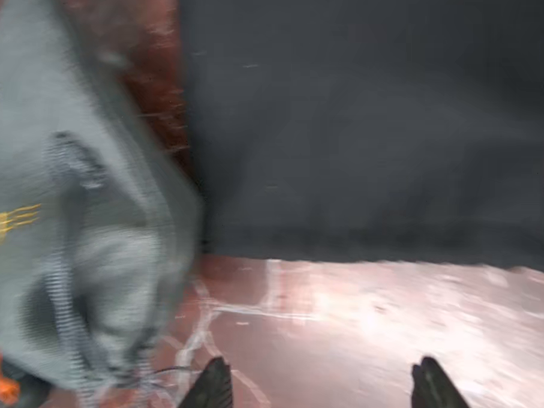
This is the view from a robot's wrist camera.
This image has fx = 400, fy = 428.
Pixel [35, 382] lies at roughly 368 millimetres from the camera.
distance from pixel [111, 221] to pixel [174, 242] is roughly 33 millimetres
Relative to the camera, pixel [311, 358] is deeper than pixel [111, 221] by 34 millimetres.
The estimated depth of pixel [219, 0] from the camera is 230 millimetres.
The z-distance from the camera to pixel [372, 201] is 210 millimetres.
